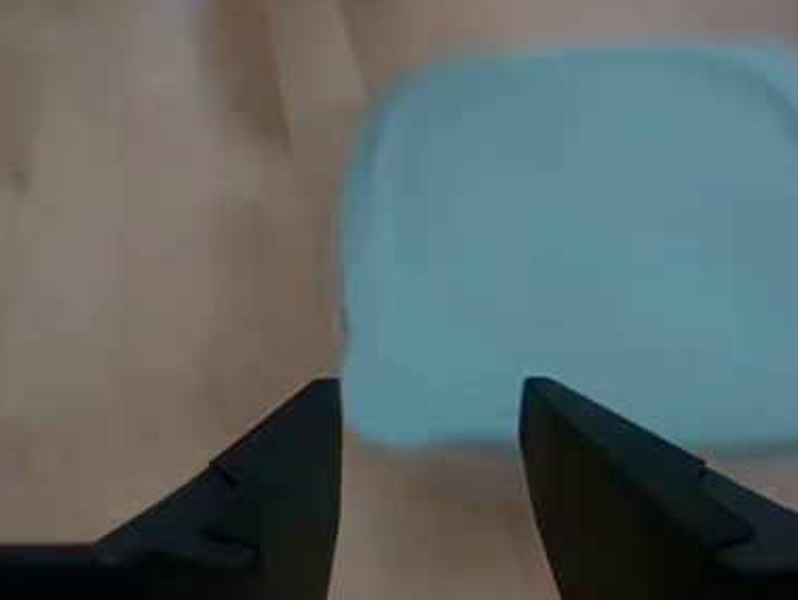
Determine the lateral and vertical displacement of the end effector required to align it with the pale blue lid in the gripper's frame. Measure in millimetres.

right 63 mm; up 2 mm

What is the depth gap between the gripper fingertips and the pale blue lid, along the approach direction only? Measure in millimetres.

94 mm

